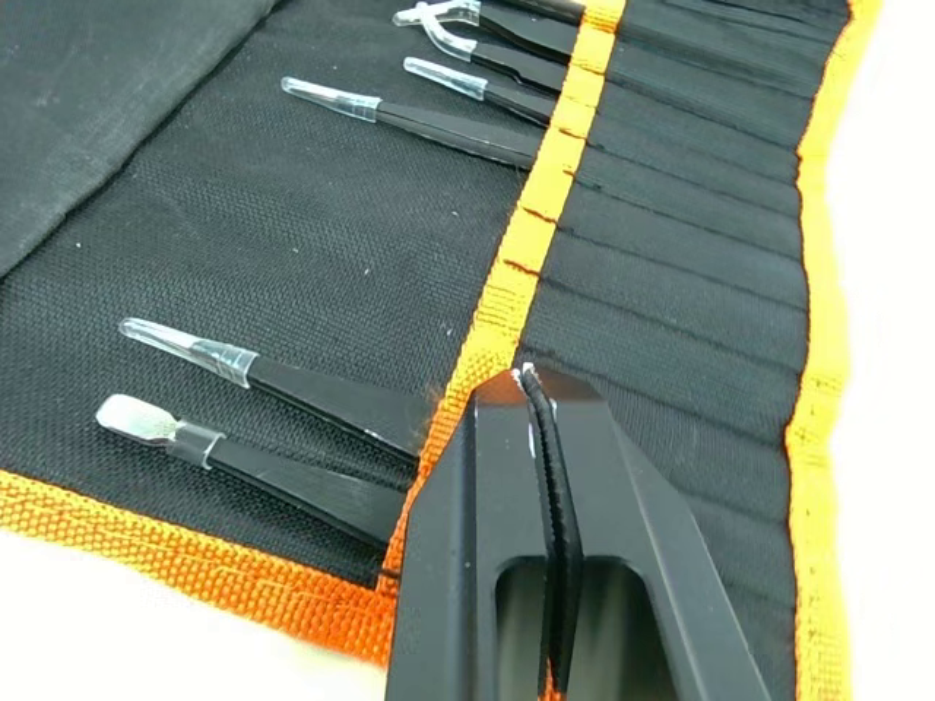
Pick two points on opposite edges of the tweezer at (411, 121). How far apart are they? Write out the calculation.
Physical size ≈ 6.8 cm
Edges: (283, 88), (536, 154)
Size in the image = √((536 − 283)² + (154 − 88)²) = 261 px
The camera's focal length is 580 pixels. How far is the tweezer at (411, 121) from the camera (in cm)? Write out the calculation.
Distance from the camera = focal length × physical size / size in the image = 580 × 6.8 / 261 = 15.1 cm
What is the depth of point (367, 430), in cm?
10.4
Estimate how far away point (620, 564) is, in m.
0.057
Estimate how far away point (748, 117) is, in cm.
16.1
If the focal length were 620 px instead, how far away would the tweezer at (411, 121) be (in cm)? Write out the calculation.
Distance from the camera = focal length × physical size / size in the image = 620 × 6.8 / 261 = 16.2 cm
